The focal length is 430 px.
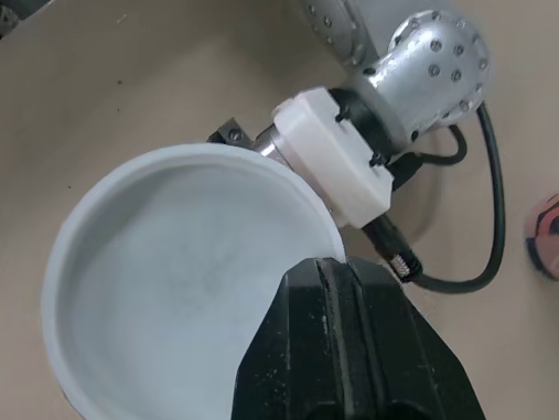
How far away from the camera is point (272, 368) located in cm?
6.1

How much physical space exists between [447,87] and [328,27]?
6.6cm

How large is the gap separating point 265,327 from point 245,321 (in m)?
0.035

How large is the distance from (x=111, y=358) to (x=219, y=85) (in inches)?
7.27

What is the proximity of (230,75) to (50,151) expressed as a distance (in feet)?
0.340

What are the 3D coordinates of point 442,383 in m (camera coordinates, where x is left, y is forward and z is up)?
(-0.023, 0.059, -0.025)

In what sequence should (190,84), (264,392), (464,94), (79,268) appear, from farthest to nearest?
(190,84) > (464,94) > (79,268) > (264,392)

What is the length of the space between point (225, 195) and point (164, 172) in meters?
0.014

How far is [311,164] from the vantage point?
0.132 m

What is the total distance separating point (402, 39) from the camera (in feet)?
0.630

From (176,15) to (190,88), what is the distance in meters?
0.041

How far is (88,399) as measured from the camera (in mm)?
87

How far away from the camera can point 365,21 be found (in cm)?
19.2

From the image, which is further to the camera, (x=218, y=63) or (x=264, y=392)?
(x=218, y=63)

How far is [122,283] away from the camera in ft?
0.324

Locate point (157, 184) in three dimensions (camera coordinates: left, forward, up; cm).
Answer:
(2.7, 9.6, 0.5)

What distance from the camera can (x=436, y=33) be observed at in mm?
191

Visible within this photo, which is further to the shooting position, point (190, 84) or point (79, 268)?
point (190, 84)

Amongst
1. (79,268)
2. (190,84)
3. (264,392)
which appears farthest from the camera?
(190,84)

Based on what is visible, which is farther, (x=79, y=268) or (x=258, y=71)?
(x=258, y=71)

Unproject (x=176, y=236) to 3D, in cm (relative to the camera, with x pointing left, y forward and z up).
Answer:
(2.4, 10.2, -0.6)

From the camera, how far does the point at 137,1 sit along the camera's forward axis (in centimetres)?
24.0

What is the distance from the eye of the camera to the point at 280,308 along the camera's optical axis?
7.6cm
